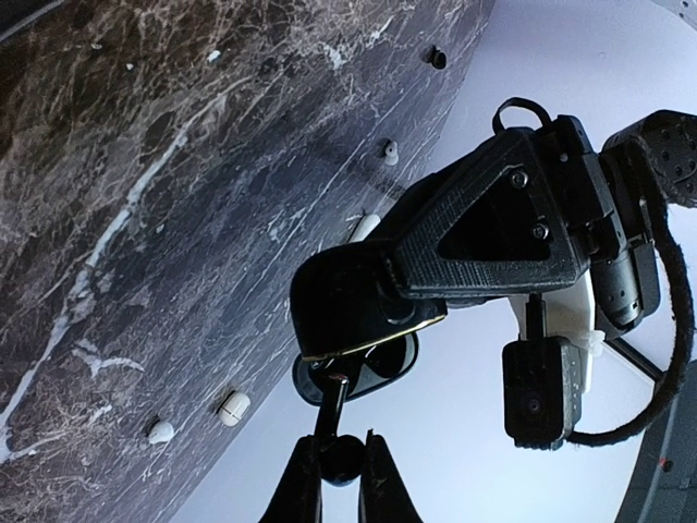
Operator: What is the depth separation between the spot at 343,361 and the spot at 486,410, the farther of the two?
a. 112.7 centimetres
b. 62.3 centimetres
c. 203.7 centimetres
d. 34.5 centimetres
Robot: b
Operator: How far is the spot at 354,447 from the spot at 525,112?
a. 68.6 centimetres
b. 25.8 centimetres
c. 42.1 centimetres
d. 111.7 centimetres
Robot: a
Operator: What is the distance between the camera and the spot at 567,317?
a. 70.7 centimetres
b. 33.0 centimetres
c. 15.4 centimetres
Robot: c
